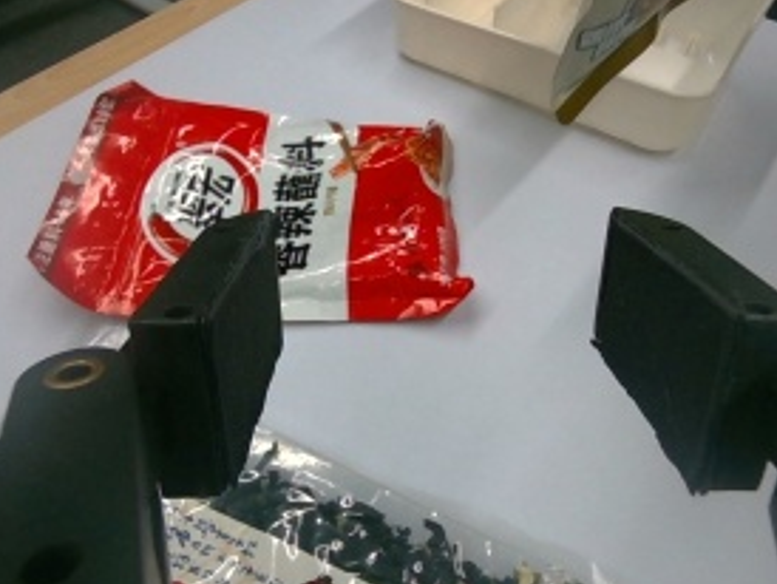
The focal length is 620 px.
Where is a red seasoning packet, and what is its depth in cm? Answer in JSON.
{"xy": [180, 163], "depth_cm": 35.6}
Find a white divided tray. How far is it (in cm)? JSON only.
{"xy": [497, 7], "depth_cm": 38.2}
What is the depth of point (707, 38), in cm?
43.9
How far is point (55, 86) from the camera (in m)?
0.454
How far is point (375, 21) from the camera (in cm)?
48.4
